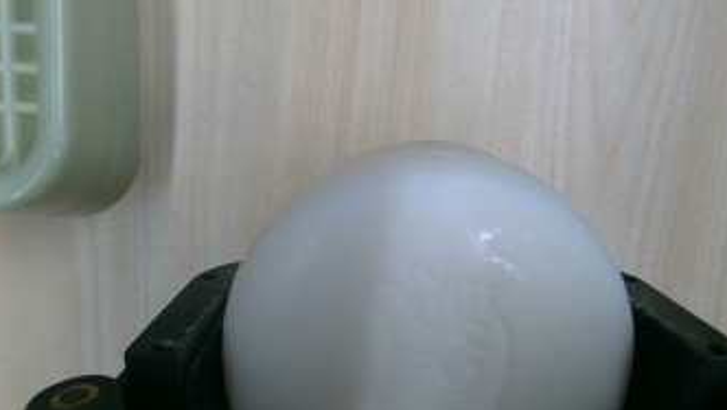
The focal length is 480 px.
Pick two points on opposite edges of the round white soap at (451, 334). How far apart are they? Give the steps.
True size ≈ 6.3 cm
Edges: (224, 334), (631, 334)
Size in pixels = 631 - 224 = 407 px
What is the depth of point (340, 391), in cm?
6.8
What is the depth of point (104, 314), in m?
0.145
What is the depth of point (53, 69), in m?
0.105
